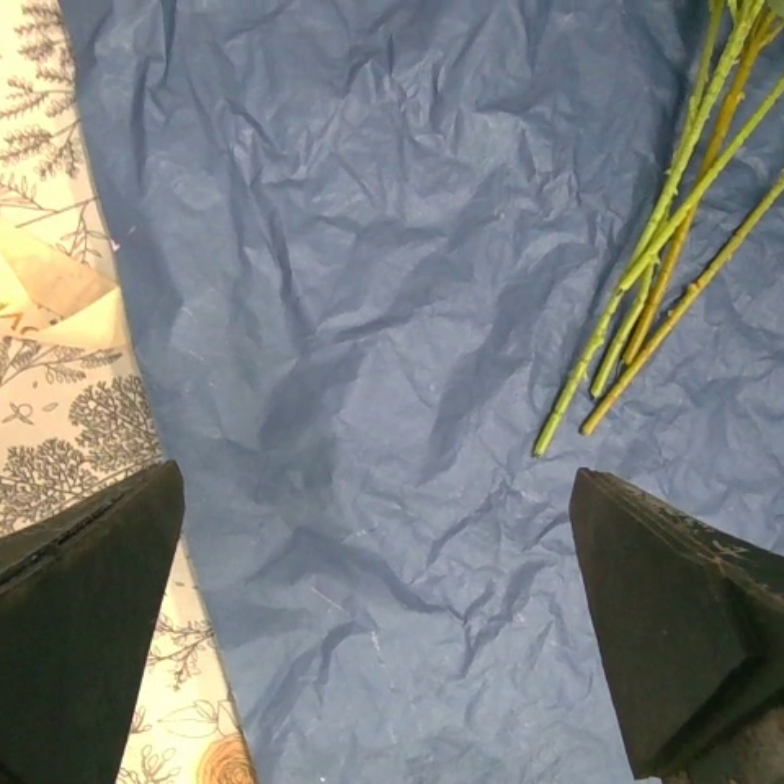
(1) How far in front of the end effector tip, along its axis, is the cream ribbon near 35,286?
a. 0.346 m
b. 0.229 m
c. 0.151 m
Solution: c.
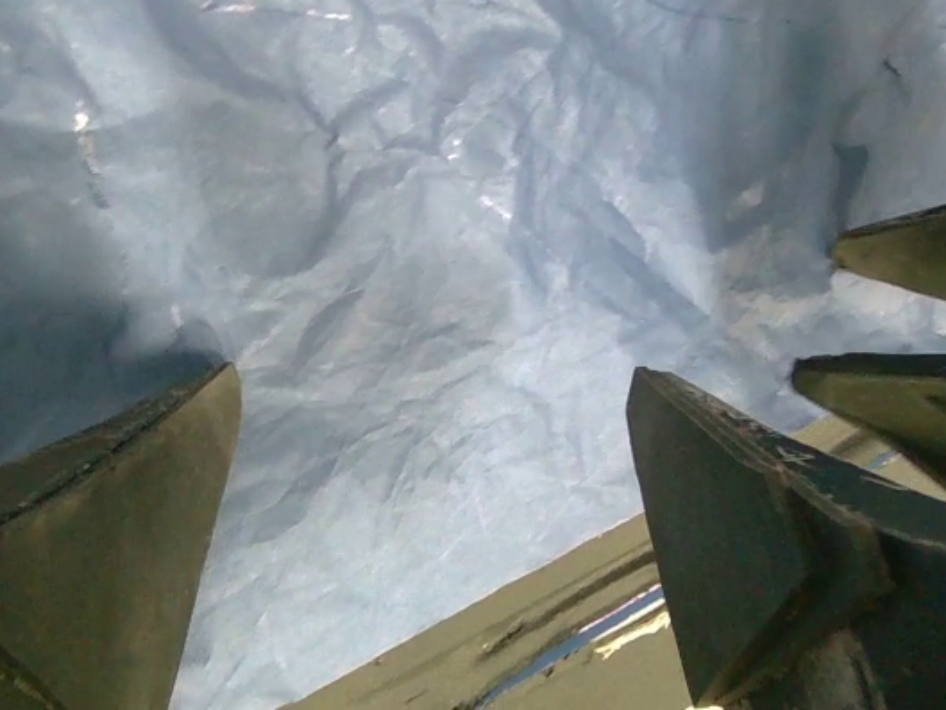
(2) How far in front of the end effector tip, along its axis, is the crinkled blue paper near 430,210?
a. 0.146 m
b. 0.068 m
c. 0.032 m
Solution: c.
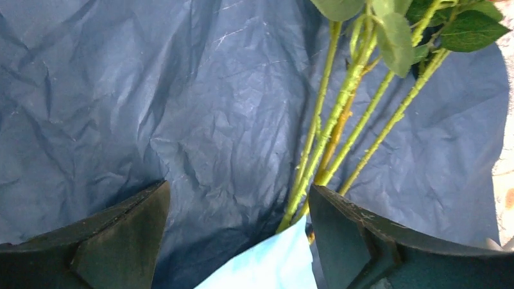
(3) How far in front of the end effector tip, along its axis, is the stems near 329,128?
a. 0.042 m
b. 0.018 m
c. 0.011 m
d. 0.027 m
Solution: a.
